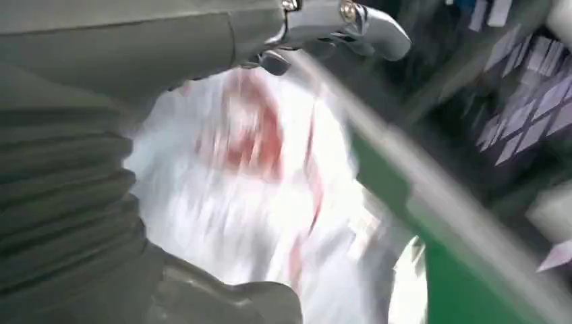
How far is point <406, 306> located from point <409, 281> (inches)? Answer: 1.2 in.
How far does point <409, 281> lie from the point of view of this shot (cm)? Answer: 28.9 cm.
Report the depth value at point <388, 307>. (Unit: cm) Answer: 25.4 cm.
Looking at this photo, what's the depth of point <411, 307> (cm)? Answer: 26.5 cm.
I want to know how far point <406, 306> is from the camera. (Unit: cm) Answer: 26.3 cm.
